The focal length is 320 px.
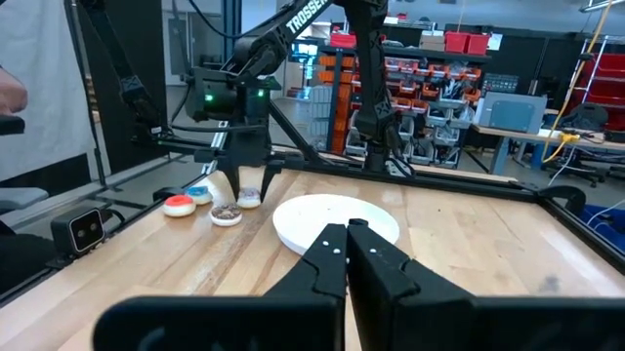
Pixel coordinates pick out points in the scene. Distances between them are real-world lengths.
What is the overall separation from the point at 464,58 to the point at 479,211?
66.22 inches

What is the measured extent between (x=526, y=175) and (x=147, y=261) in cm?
366.8

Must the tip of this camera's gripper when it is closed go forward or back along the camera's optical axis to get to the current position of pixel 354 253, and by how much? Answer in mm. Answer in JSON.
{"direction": "back", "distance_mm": 24}

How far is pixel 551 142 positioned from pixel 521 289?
6.633 ft

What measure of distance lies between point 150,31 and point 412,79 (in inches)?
74.78

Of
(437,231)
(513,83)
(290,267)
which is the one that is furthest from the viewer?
(513,83)

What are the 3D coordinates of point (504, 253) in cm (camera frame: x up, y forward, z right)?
(-12.0, 49.1, 29.8)

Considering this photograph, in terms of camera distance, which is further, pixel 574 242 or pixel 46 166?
pixel 46 166

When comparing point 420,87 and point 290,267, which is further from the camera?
point 420,87

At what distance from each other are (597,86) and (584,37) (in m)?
0.550

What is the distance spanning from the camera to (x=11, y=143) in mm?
1697

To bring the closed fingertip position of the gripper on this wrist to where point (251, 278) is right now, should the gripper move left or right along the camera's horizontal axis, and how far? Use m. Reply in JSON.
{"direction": "left", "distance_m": 0.086}

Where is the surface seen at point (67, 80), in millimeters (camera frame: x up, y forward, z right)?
(595, 1936, -1519)

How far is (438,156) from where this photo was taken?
88.62 inches

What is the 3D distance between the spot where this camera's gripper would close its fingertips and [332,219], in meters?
0.432

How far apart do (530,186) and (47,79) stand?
2405 millimetres

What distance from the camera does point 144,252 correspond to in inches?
16.21

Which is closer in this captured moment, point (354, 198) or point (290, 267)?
point (290, 267)

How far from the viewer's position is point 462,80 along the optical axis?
2011 mm

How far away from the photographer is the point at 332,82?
2.667 metres

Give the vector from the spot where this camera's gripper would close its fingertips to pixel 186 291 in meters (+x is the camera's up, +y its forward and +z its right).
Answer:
(-0.109, 0.242, -0.153)

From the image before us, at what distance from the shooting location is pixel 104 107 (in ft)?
7.203

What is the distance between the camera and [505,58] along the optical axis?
11.275 ft

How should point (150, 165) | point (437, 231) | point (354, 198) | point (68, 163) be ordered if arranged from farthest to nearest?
point (150, 165) → point (68, 163) → point (354, 198) → point (437, 231)

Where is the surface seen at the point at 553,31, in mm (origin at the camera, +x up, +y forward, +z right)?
(1553, 3353, 2563)

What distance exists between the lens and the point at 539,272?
1.460 ft

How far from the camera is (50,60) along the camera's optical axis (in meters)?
1.821
